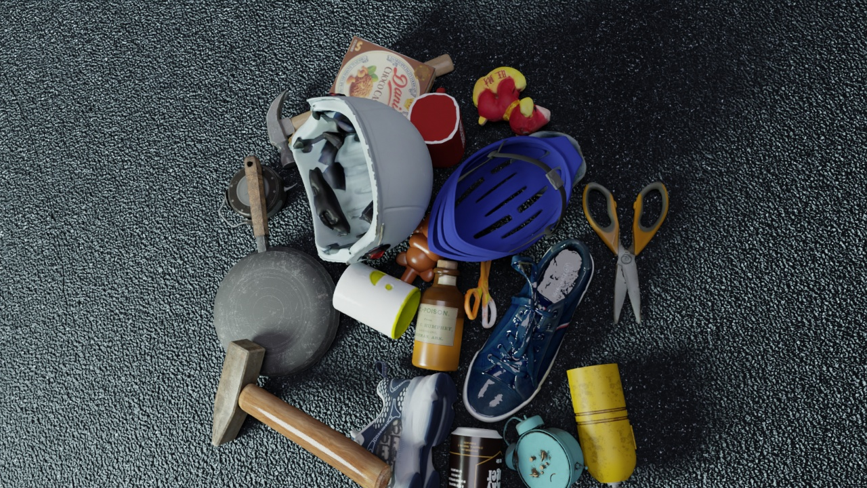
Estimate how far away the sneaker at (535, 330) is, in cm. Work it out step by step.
Edges: (564, 241), (486, 421)
Actual size across the view: about 27.3 cm
Apparent size = sqrt((564 - 486)^2 + (421 - 241)^2) = 196 px
Focal length: about 620 px
Distance = focal length * actual size / apparent size = 620 * 27.3 / 196 = 86.4 cm
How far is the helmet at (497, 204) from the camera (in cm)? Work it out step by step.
Edges: (428, 247), (580, 150)
Actual size across the view: about 23.8 cm
Apparent size = sqrt((580 - 428)^2 + (247 - 150)^2) = 180 px
Distance = focal length * actual size / apparent size = 620 * 23.8 / 180 = 82.0 cm
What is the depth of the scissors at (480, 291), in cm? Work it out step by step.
Edges: (481, 262), (488, 328)
Actual size across the view: about 10.0 cm
Apparent size = sqrt((488 - 481)^2 + (328 - 262)^2) = 66 px
Distance = focal length * actual size / apparent size = 620 * 10.0 / 66 = 93.9 cm
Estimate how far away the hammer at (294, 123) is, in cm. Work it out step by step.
Edges: (280, 153), (448, 54)
Actual size across the view: about 32.7 cm
Apparent size = sqrt((448 - 280)^2 + (153 - 54)^2) = 195 px
Distance = focal length * actual size / apparent size = 620 * 32.7 / 195 = 104.0 cm
